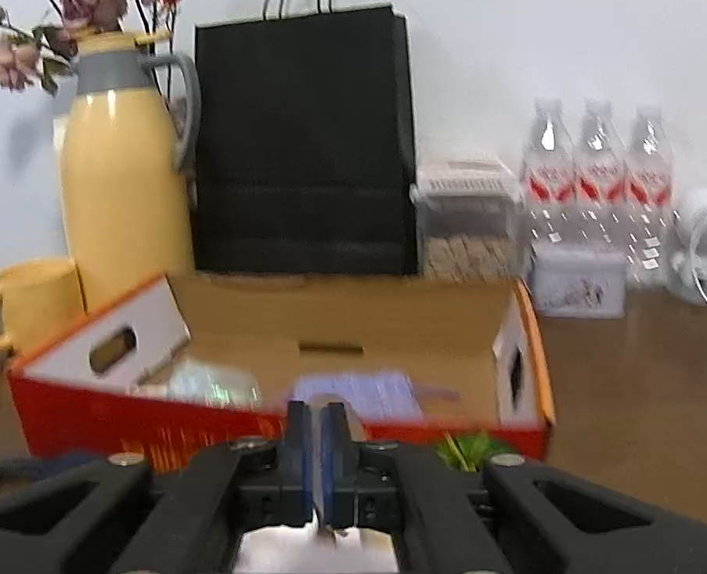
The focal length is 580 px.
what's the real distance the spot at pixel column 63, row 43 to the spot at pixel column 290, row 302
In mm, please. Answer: 494 mm.
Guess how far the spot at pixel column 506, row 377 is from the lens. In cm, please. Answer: 42.0 cm.
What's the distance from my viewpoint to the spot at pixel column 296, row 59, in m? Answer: 0.617 m.
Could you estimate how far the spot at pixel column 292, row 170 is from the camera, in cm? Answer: 65.4 cm.
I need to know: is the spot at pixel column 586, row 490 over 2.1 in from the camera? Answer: Yes.
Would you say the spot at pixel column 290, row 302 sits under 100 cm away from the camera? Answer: Yes.
